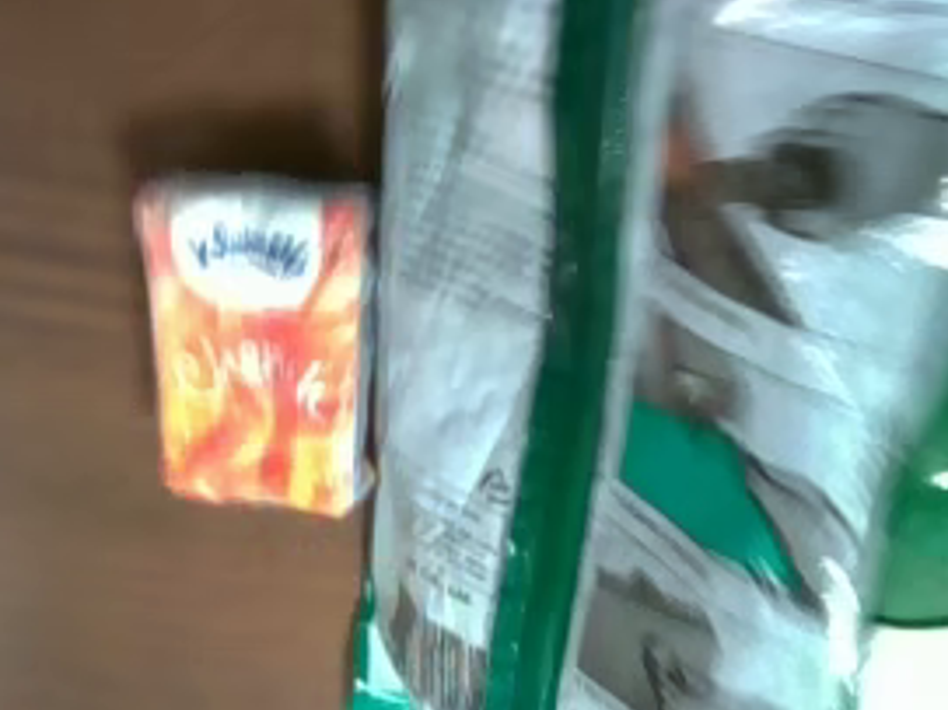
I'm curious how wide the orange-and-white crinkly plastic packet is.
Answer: About 0.047 m
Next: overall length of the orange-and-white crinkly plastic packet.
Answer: About 0.078 m
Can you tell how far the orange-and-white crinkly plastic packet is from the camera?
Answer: About 0.247 m
